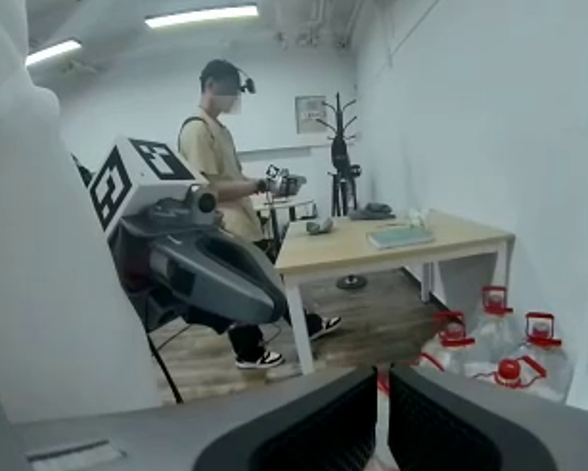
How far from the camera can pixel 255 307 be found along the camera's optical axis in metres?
0.206

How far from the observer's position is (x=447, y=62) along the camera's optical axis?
4.721ft

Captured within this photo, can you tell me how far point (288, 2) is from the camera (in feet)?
10.978

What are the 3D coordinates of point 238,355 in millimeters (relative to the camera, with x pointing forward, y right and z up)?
(1782, -364, -731)

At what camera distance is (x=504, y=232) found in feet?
3.502

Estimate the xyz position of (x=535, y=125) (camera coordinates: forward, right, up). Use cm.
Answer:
(80.4, 89.8, 43.8)

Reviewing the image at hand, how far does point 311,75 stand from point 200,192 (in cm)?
500.9

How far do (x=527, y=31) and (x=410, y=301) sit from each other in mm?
2123

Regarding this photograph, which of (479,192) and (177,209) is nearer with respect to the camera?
(177,209)

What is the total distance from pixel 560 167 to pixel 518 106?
0.358 m

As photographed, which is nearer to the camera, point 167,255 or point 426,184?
point 167,255

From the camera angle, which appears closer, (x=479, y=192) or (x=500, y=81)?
(x=500, y=81)

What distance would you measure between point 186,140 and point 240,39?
13.398 ft

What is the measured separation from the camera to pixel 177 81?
4.550 m

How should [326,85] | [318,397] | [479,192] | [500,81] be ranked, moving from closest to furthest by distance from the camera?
[318,397], [500,81], [479,192], [326,85]

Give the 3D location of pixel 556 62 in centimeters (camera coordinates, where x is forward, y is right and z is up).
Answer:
(63.2, 86.9, 62.9)

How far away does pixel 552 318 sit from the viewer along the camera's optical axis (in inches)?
29.76

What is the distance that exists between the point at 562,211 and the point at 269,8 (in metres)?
4.502

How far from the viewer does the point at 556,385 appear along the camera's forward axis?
0.562 m

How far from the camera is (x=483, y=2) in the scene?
38.22 inches

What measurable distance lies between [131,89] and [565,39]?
18.855 ft

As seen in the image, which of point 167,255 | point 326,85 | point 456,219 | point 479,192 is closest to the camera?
point 167,255

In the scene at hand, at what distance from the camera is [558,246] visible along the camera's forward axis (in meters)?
0.754
